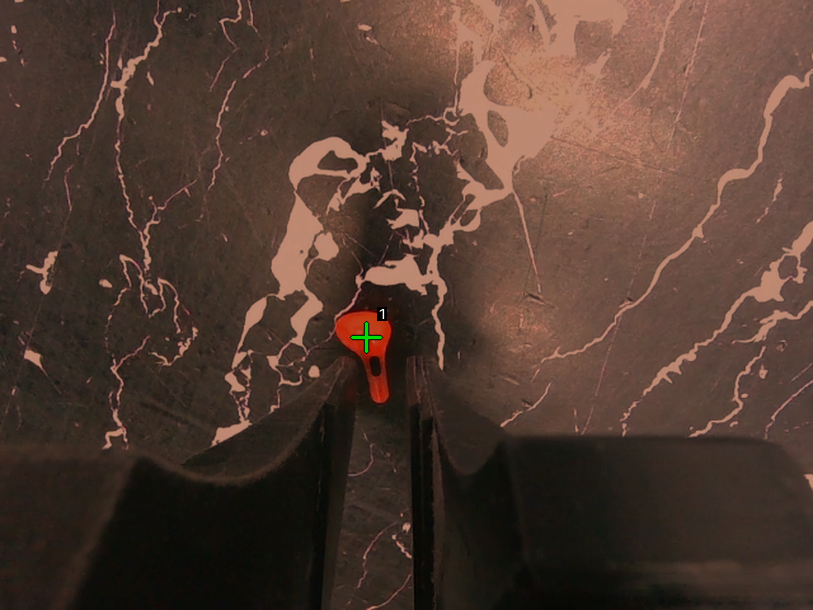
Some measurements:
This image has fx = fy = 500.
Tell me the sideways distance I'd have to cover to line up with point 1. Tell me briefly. Probably 0.4 centimetres left.
